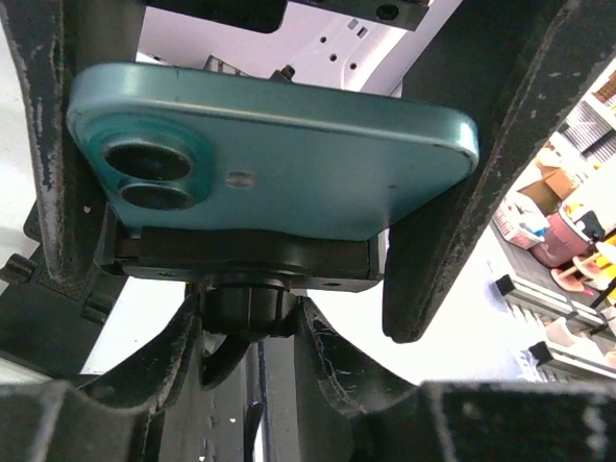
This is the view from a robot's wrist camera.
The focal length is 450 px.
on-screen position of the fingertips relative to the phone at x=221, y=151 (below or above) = Below.
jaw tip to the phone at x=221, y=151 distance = 0.08 m.
